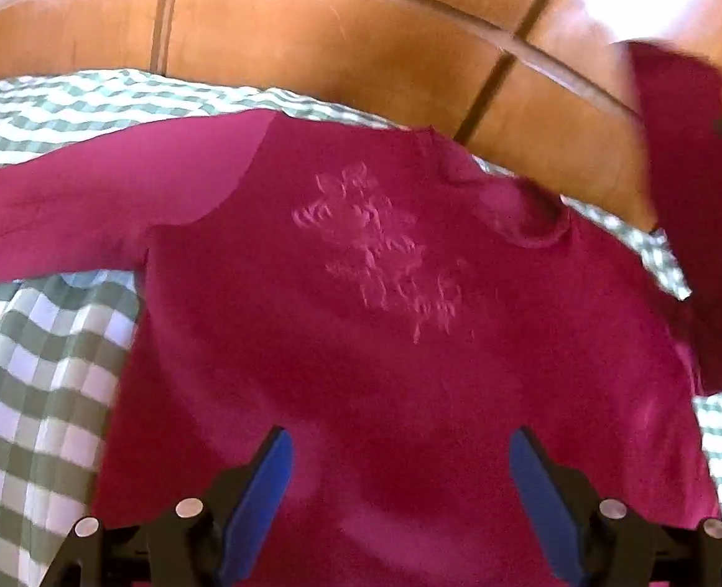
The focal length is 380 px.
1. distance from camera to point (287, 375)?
15.4 cm.
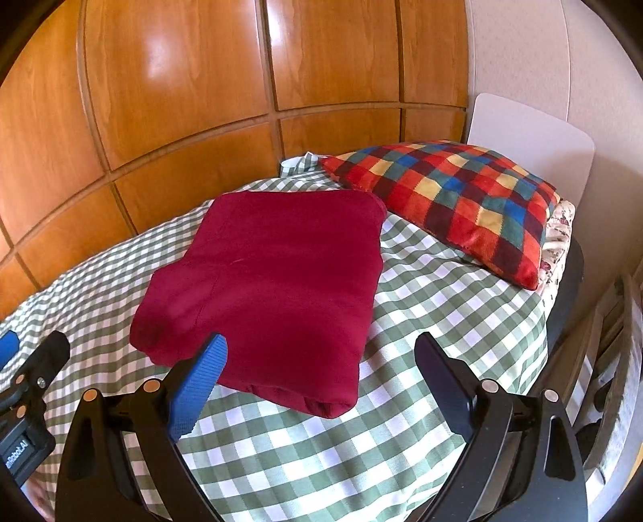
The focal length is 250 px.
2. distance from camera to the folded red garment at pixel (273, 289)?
18.9 cm.
